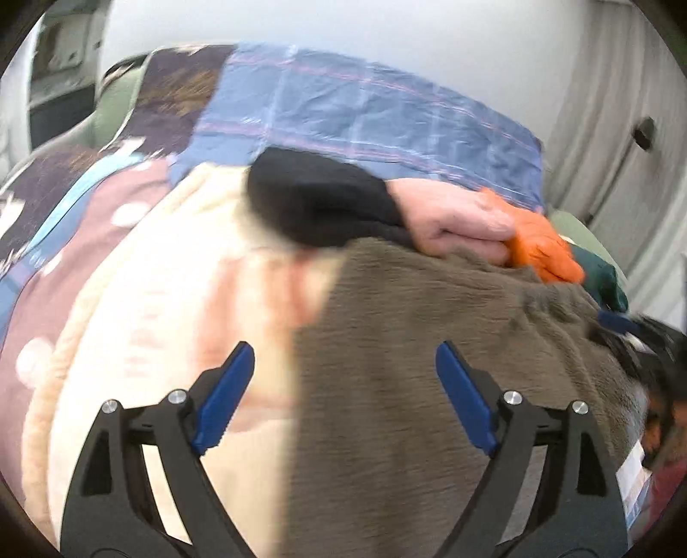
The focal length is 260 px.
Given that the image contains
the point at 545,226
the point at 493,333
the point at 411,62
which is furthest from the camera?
the point at 411,62

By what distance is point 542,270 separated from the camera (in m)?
0.396

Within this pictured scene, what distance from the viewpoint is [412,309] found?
0.217 metres

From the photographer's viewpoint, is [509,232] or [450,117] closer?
[509,232]

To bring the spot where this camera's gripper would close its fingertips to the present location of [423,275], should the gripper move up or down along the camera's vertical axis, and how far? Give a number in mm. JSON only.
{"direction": "up", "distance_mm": 33}

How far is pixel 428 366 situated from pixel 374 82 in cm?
106.8

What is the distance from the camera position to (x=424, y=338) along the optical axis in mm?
202

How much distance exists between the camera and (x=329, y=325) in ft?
0.637

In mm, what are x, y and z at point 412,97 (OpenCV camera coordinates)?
(284, -724, 888)

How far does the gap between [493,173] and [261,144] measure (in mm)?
985

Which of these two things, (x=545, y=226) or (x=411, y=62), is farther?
(x=411, y=62)

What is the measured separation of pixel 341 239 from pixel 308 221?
1.97 inches

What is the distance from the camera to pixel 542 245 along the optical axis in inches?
15.41

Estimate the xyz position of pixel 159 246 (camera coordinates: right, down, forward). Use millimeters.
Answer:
(-256, -37, 301)

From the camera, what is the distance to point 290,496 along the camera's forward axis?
121mm

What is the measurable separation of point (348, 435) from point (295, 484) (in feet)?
0.158

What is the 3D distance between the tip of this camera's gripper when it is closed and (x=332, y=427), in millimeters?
67

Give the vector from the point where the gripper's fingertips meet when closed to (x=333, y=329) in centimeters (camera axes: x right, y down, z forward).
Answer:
(-0.7, 0.7, 6.2)

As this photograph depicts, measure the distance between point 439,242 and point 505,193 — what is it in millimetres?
936

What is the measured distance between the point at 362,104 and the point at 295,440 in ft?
3.430

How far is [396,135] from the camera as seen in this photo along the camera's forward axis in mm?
907

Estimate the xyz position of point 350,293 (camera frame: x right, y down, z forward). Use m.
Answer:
(0.006, 0.016, 0.211)

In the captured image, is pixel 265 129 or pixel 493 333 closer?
pixel 493 333

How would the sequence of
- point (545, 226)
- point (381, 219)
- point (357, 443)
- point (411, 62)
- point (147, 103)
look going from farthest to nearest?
point (411, 62), point (147, 103), point (545, 226), point (381, 219), point (357, 443)

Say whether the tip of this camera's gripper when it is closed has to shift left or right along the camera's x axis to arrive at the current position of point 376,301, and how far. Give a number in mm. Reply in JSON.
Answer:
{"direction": "right", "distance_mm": 27}

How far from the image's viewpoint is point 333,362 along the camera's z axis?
0.580 ft

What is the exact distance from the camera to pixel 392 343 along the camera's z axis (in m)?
0.190
